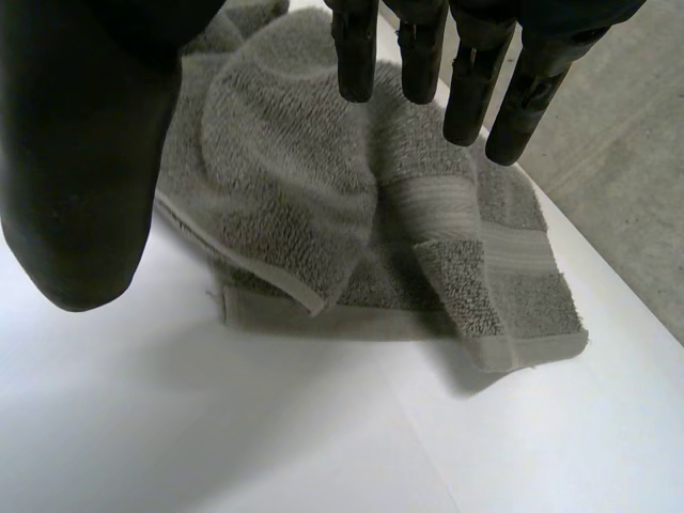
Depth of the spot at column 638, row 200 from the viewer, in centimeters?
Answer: 58.2 centimeters
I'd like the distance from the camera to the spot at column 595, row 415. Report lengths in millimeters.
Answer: 372 millimeters
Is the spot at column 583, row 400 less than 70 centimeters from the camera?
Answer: yes
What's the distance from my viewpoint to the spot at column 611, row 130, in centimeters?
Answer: 60.1 centimeters
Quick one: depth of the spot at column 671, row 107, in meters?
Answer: 0.551 meters
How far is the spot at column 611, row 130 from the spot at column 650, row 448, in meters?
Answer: 0.432 meters
